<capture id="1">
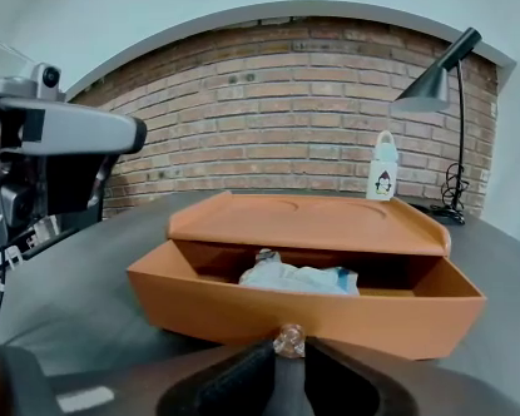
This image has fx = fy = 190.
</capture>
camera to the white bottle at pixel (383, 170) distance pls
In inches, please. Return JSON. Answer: {"result_in": 19.2}
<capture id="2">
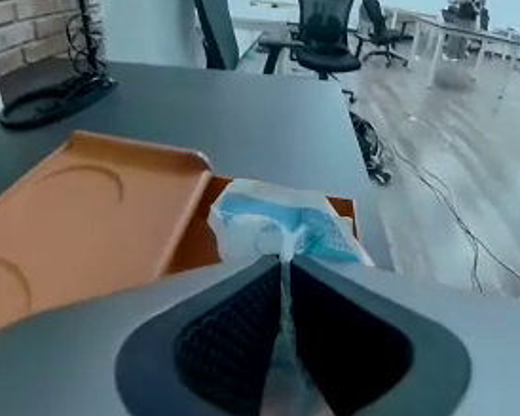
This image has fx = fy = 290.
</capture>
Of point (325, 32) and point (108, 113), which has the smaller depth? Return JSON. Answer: {"result": "point (108, 113)"}
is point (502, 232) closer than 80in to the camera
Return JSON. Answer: {"result": true}
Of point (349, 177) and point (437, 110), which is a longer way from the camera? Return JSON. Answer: {"result": "point (437, 110)"}
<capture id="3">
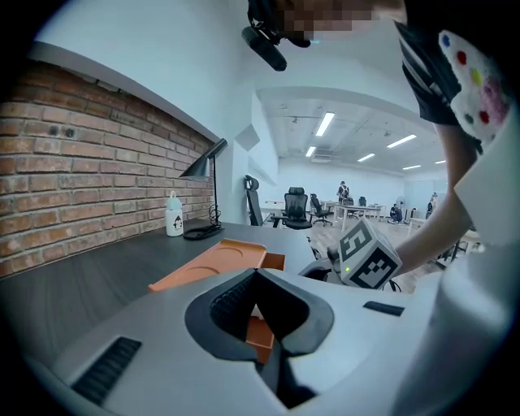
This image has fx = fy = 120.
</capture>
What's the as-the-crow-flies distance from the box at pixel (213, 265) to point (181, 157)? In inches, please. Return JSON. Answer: {"result_in": 31.6}
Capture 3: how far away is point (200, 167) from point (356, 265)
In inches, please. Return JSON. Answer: {"result_in": 25.0}
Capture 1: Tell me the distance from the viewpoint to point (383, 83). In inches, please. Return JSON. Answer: {"result_in": 22.8}
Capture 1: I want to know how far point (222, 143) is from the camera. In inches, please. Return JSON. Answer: {"result_in": 31.4}
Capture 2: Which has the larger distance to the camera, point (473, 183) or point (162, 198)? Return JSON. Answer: {"result": "point (473, 183)"}
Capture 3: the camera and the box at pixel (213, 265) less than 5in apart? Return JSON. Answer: {"result": false}
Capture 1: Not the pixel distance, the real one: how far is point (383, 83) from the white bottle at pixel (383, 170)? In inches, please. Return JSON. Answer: {"result_in": 15.3}
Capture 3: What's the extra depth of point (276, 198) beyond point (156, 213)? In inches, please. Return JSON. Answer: {"result_in": 177.4}
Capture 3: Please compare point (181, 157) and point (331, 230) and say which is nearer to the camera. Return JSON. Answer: {"result": "point (181, 157)"}
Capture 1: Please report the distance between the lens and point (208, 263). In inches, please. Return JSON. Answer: {"result_in": 7.8}
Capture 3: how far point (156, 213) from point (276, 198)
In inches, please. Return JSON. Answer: {"result_in": 185.7}
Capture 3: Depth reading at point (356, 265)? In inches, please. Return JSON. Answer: {"result_in": 4.4}
